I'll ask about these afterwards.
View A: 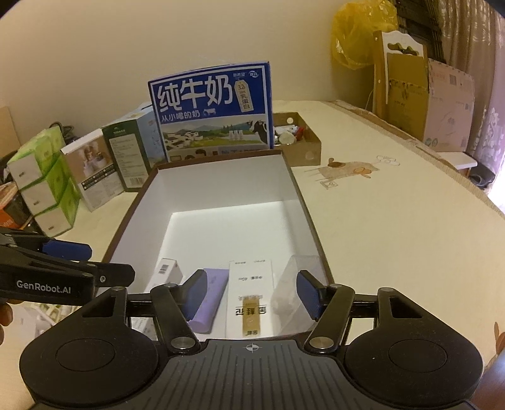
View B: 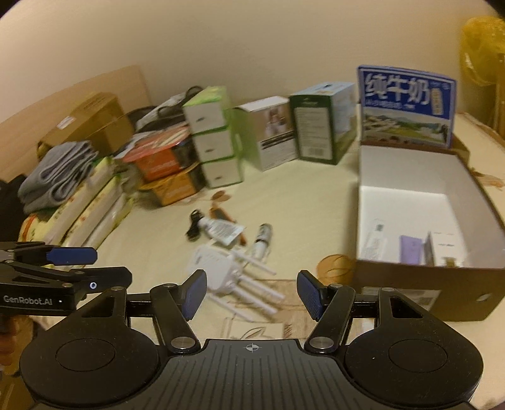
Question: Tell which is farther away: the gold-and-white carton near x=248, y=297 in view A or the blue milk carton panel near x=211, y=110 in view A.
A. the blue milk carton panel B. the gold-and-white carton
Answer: A

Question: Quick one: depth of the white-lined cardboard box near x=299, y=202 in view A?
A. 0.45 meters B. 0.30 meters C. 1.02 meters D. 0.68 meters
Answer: B

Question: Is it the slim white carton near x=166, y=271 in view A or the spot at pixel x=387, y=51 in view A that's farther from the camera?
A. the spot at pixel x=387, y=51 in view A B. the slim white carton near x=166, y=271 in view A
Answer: A

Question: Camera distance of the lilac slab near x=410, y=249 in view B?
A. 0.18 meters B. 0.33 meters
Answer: B

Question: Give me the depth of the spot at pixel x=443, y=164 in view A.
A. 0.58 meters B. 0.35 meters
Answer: A

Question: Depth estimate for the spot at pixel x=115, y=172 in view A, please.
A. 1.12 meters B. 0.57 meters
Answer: B

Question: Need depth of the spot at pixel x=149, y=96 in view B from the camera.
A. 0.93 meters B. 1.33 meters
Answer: B

